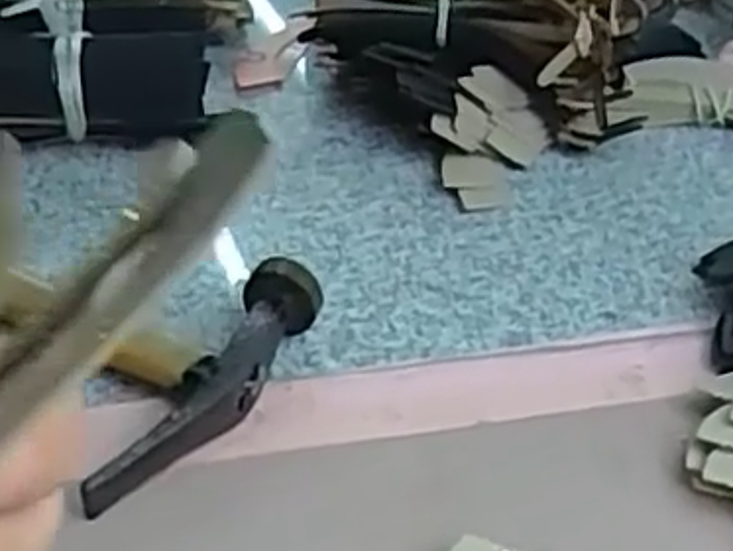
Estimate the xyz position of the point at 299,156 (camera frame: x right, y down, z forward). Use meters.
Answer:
(-0.036, -0.065, 0.631)

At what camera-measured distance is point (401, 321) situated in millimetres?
526

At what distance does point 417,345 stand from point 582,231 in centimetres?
13.0

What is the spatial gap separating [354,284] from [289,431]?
0.334 feet

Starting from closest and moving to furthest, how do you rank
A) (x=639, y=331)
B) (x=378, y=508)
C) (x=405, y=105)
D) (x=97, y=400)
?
(x=378, y=508), (x=97, y=400), (x=639, y=331), (x=405, y=105)

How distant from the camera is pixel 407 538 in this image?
0.42 metres

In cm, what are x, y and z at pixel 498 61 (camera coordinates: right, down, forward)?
(7.5, -12.1, 65.5)

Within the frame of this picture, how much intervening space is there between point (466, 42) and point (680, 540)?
12.97 inches

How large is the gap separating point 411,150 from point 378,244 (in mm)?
90

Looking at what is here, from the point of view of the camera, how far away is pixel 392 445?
46.1 centimetres

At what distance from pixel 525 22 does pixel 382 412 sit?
0.28 meters

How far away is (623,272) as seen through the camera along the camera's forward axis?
22.40 inches

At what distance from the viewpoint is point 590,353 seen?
51.6 centimetres

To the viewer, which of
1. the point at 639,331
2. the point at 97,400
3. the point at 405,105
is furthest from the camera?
the point at 405,105

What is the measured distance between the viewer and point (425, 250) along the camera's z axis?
570 millimetres

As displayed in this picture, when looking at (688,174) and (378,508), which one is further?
(688,174)

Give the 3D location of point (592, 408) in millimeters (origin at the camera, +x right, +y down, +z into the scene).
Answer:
(93, 54, 486)

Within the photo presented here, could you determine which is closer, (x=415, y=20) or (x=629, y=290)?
(x=629, y=290)

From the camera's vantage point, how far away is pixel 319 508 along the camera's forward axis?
1.398ft

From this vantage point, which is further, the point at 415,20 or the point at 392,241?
the point at 415,20

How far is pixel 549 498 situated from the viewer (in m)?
0.44

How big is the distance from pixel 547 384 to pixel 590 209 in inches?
5.76

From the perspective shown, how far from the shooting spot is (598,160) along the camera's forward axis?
0.65 m
